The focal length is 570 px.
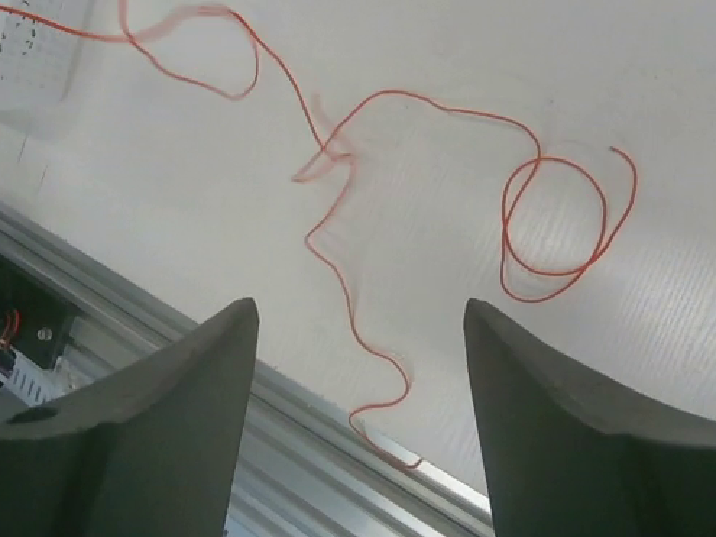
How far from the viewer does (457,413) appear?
15.54 inches

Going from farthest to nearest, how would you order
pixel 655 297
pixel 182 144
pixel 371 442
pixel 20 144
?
pixel 20 144 > pixel 182 144 > pixel 371 442 > pixel 655 297

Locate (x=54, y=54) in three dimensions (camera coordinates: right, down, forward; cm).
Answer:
(-27.7, -19.5, 50.6)

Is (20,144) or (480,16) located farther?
(20,144)

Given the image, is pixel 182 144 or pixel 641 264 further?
pixel 182 144

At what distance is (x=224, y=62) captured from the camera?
47.2 centimetres

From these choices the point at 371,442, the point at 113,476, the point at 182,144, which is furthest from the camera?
the point at 182,144

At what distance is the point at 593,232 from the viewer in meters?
0.36

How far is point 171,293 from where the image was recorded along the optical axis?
19.50 inches

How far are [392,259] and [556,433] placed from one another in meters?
0.33

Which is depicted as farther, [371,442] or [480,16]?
[371,442]

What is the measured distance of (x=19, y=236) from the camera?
571 millimetres

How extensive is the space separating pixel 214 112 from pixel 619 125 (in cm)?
31.6

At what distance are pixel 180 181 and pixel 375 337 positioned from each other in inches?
8.75

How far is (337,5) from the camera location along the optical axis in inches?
16.92

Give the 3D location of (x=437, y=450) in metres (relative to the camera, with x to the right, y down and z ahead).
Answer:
(0.056, 0.128, 0.401)

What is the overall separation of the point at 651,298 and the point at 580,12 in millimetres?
190

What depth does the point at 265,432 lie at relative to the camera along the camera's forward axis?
0.46 meters

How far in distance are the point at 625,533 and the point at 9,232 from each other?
647mm

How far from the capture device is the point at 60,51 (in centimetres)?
51.0

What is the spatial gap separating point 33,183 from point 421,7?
41.9cm

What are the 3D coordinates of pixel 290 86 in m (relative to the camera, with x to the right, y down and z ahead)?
(-0.054, -0.146, 0.446)

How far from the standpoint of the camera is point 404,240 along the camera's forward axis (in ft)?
1.34
